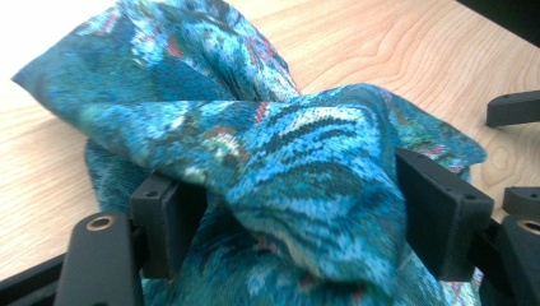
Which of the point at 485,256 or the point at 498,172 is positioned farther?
the point at 498,172

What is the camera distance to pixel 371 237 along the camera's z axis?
2.38 inches

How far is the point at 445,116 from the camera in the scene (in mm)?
208

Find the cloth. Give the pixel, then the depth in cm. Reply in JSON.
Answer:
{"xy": [287, 158], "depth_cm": 6.8}

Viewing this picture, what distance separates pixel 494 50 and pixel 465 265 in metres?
0.310

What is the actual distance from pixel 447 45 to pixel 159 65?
0.921 ft

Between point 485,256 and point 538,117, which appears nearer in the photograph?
point 485,256

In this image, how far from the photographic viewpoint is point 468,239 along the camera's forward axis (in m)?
0.064

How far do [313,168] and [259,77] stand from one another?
0.072 m

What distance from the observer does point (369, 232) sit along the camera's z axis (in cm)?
6.2

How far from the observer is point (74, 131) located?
0.146 meters

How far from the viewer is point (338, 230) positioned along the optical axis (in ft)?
0.202

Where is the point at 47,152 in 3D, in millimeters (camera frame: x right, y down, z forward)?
(-111, 0, 138)

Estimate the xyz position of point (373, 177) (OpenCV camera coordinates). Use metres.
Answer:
(0.024, 0.006, 0.065)

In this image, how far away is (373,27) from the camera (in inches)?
10.21

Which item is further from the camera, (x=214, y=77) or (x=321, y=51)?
(x=321, y=51)

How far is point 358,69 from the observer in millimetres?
219

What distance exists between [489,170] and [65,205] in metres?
0.252
